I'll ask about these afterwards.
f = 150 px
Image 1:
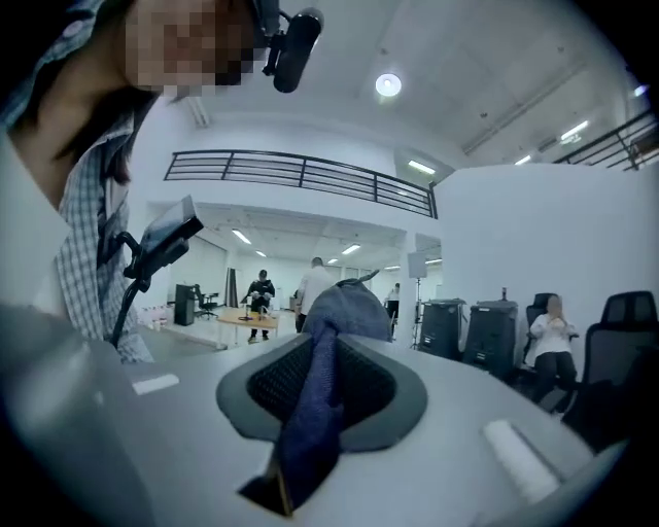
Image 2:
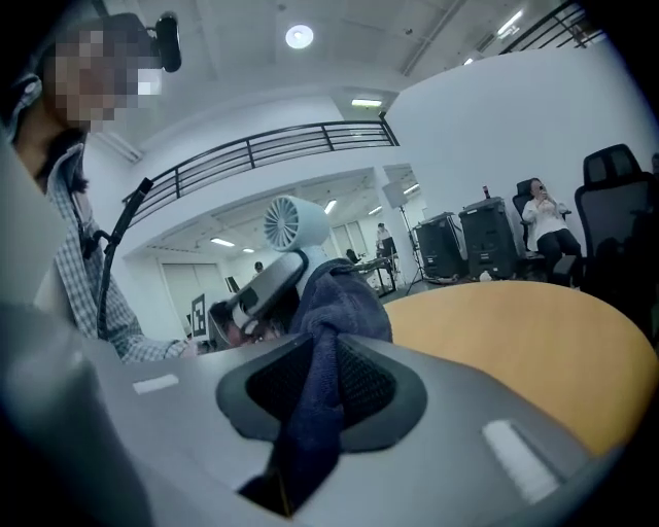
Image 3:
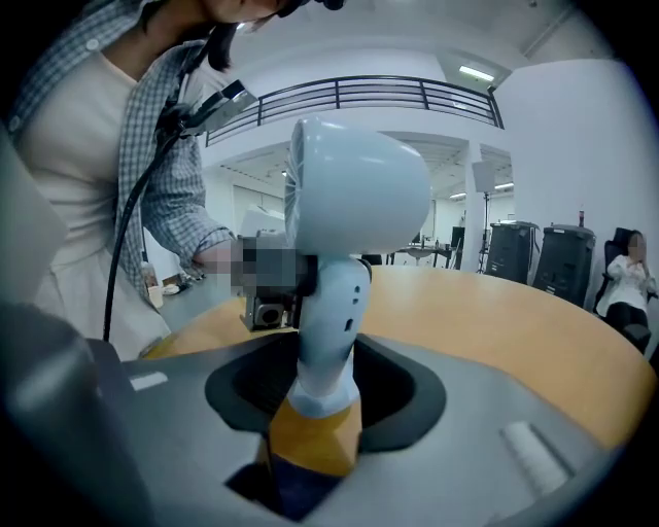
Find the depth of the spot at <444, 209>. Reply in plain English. The spot at <444, 209> sits 4.40 m from the camera.
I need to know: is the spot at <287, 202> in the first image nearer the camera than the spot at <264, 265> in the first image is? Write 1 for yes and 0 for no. 1
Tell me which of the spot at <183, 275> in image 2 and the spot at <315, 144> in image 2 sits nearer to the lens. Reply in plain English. The spot at <183, 275> in image 2 and the spot at <315, 144> in image 2 differ in depth, and the closer of them is the spot at <315, 144> in image 2.
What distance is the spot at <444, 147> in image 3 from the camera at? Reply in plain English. The camera is separated from the spot at <444, 147> in image 3 by 2.02 m.
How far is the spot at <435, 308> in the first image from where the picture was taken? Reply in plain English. The estimated depth of the spot at <435, 308> in the first image from the camera is 1.85 m.
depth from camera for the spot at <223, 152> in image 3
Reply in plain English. The distance between the lens and the spot at <223, 152> in image 3 is 2.15 m.
